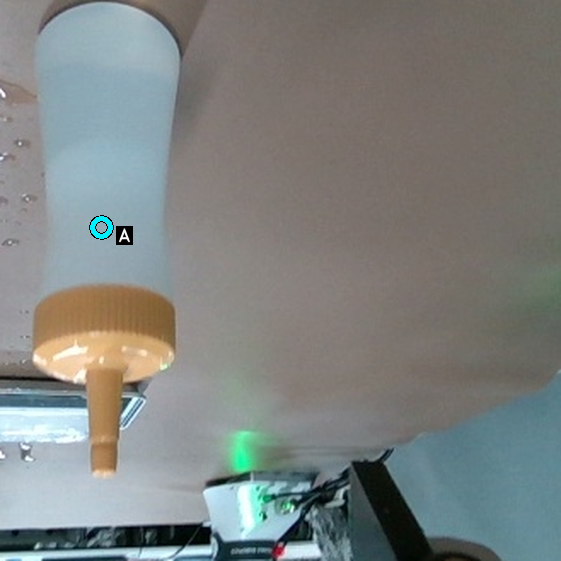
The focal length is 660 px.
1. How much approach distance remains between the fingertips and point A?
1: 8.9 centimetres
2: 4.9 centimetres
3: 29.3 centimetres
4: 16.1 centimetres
1: 8.9 centimetres
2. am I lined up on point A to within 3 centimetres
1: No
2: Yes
1: No
